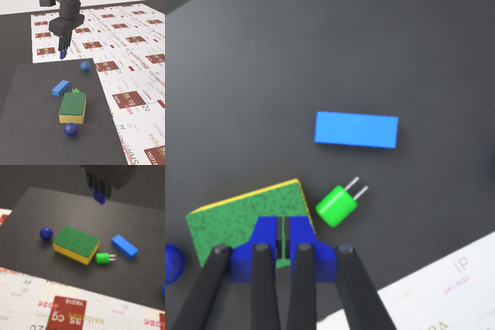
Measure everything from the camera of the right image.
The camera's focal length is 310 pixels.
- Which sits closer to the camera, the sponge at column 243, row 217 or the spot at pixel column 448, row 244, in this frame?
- The sponge at column 243, row 217.
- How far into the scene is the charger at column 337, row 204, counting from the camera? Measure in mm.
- 302mm.
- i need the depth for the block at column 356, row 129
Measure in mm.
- 303mm.
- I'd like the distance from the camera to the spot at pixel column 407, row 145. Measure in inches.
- 13in.
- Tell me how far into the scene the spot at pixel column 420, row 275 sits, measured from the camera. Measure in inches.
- 13in.
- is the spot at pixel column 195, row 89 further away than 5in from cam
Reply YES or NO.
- YES.
